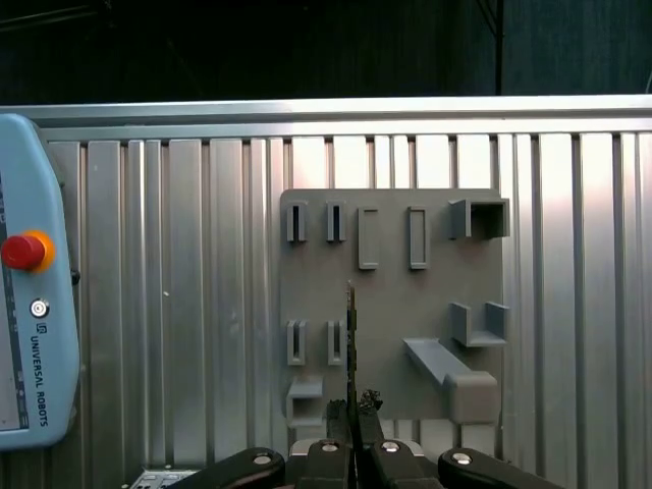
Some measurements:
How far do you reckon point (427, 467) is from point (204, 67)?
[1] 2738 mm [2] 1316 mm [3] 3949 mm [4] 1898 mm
2
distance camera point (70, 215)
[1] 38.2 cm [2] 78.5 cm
1
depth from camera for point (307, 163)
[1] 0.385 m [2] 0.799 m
1
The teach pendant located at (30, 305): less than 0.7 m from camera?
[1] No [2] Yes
2
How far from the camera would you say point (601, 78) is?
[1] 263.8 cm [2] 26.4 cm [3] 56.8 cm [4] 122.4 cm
4
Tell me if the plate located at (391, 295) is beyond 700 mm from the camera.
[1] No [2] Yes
1
